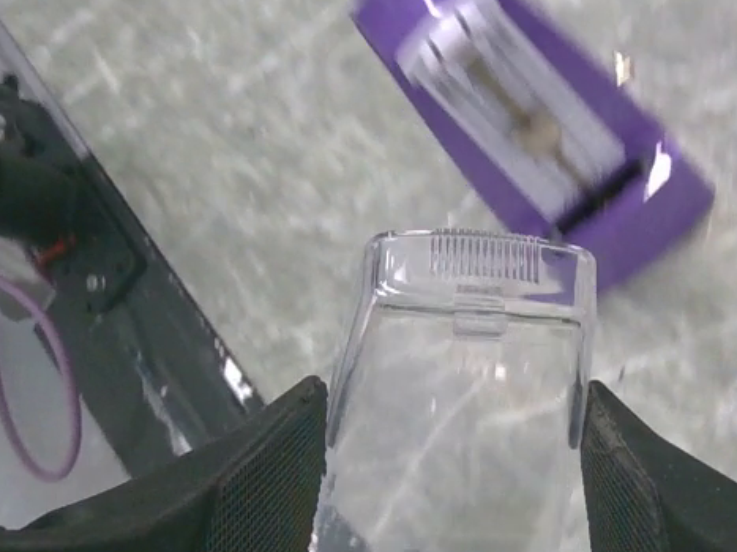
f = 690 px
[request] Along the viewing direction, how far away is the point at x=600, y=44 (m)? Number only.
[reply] 0.366
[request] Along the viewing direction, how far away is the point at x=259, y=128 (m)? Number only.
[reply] 0.488
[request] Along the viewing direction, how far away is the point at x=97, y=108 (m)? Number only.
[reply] 0.578
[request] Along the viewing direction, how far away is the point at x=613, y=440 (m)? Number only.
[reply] 0.101
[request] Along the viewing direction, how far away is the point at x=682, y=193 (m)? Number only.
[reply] 0.297
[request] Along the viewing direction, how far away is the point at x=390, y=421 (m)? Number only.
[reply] 0.154
